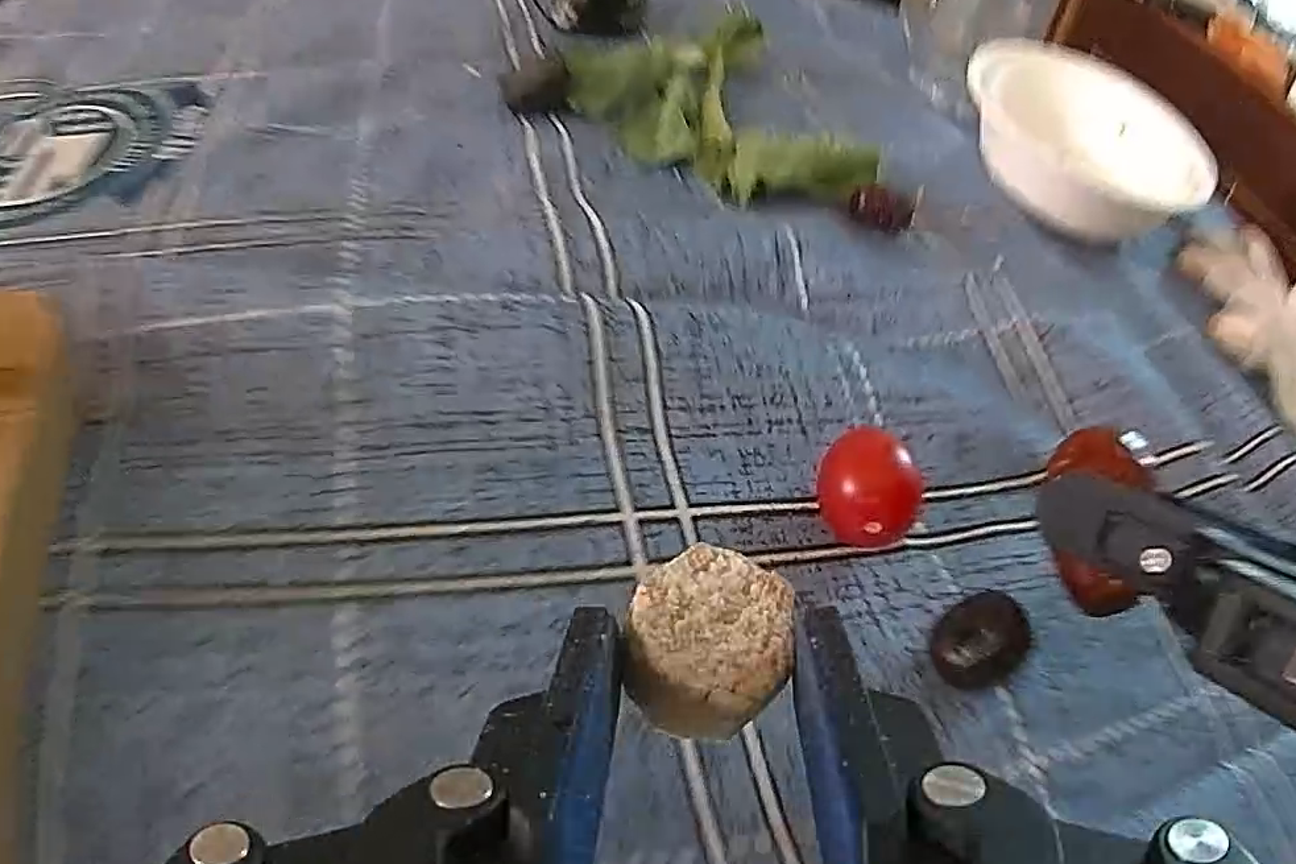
Input: Say right or left: which way should the red tomato seen at x=870, y=484 move to be centred horizontally in this photo?
Output: Left
Input: Does the red tomato seen at x=870, y=484 measure more than 5.2 cm in width? Return a boolean.
Output: False
Input: With respect to the dark round fruit seen at x=977, y=639, what is the relative position of the red tomato seen at x=870, y=484 along the camera's left/right, up/down and forward/back axes? [centimetres]
Output: 2.3 cm to the left, 3.6 cm up and 2.1 cm forward
